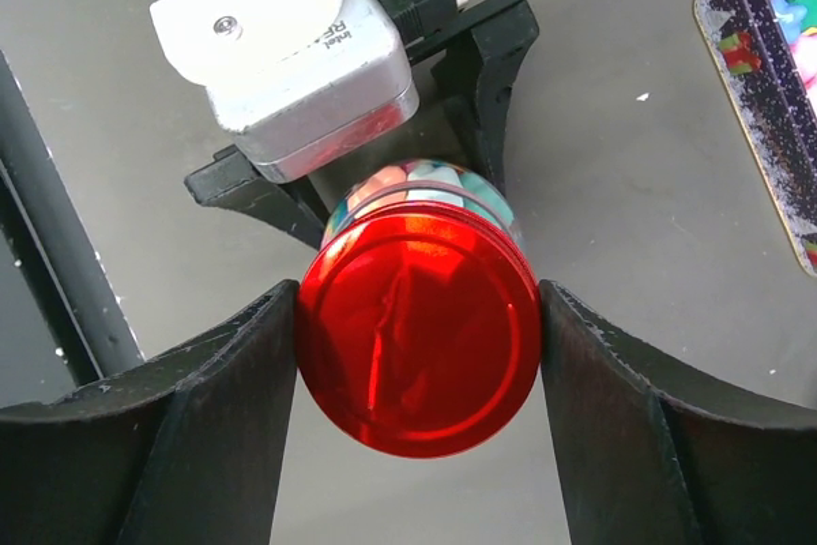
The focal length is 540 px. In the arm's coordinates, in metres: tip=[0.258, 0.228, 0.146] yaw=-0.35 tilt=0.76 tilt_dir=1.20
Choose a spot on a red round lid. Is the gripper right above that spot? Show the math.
Red round lid: pixel (418, 320)
Spot straight below the gripper: (422, 295)
Offset right in the image ~ -0.001 m
Offset up in the image ~ -0.001 m
Image right, in the arm's axes = (cos(yaw), sin(yaw)) = (cos(-0.35), sin(-0.35)) = (0.939, -0.343)
Image up, in the arm's axes = (-sin(yaw), cos(yaw)) = (0.343, 0.939)
Move = offset right * image right + offset up * image up = -0.001 * (0.939, -0.343) + (-0.001) * (0.343, 0.939) = (-0.001, -0.001) m
Goal = tip + move = (0.258, 0.228) + (-0.001, -0.001) = (0.257, 0.227) m
Length of the move = sqrt((-0.001)**2 + (-0.001)**2) = 0.001 m
Lined up (within 0.02 m)? 0.001 < 0.02, so yes
